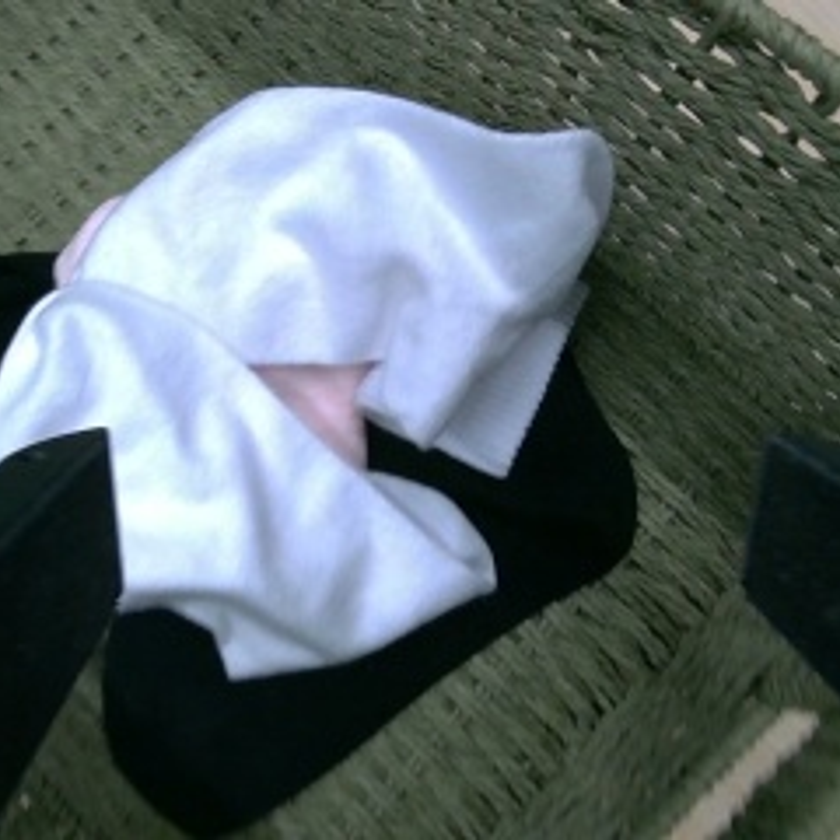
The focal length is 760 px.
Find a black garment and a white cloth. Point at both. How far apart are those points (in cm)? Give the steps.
Black garment: pixel (222, 743), depth: about 23.0 cm
White cloth: pixel (348, 246), depth: about 21.0 cm
Offset in the image plane: about 15.1 cm
Depth offset = 23.0 - 21.0 = 2.0 cm
Distance = sqrt(offset in the image plane^2 + depth offset^2) = sqrt(15.1^2 + 2.0^2) = 15.2 cm
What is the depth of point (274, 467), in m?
0.21
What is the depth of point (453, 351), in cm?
19.3
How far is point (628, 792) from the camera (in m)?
0.18
